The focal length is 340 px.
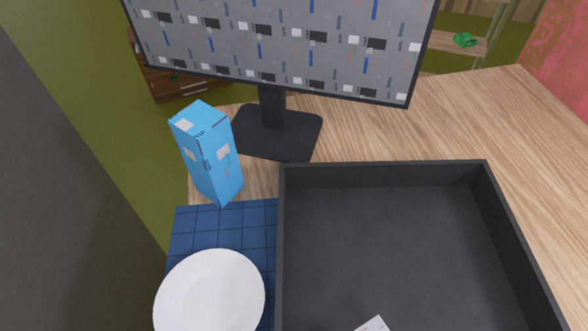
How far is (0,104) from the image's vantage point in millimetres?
619

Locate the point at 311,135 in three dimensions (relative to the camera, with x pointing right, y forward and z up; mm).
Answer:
(41, 791, 70)

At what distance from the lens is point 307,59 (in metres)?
0.626

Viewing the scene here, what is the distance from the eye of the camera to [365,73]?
61.5 centimetres

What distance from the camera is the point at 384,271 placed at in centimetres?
58.3

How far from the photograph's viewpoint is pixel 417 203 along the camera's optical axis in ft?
2.203

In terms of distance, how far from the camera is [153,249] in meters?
1.293

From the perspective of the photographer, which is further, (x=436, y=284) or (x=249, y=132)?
(x=249, y=132)

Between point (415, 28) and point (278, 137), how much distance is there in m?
0.378

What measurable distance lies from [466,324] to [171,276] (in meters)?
0.484

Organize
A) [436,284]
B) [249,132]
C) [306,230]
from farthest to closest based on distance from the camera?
[249,132]
[306,230]
[436,284]

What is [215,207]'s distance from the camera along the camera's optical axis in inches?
26.67

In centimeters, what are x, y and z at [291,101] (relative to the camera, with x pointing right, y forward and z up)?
(-0.6, 88.9, 17.0)

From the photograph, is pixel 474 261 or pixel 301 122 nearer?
pixel 474 261

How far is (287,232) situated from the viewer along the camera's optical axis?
2.090 feet

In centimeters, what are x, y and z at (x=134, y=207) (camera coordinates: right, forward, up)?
(-80.5, 168.9, -21.3)

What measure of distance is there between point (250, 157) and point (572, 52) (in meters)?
0.815

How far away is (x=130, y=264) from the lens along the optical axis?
1.060 m

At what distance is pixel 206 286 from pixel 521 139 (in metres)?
0.758

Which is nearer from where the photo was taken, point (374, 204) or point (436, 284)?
point (436, 284)

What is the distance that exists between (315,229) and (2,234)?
0.545 metres

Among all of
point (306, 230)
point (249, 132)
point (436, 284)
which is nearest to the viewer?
point (436, 284)

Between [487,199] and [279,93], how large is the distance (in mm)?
459
